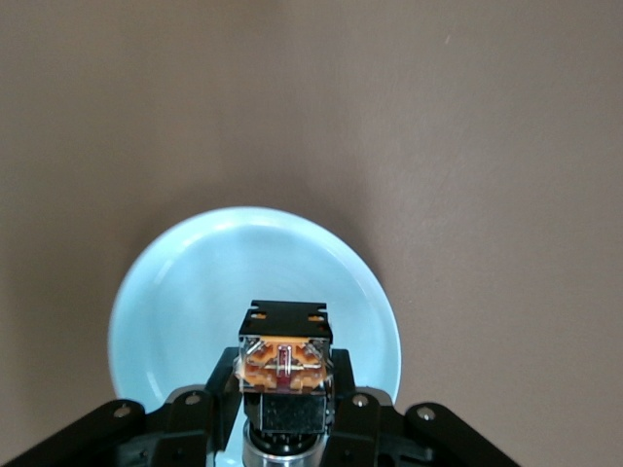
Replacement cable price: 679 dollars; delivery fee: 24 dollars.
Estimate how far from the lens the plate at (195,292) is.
about 9.8 in
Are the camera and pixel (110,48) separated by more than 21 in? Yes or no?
no
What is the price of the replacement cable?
679 dollars
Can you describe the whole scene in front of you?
A round, pale blue dish sits on a plain brownish-grey surface. In front of it are black mechanical parts and a small block with a black top and a clear section showing orange inside.
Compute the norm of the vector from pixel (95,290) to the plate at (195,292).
about 3.0 in
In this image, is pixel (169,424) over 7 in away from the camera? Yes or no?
no
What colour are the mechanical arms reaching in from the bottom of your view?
The mechanical arms are black.
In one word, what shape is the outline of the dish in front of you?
Round
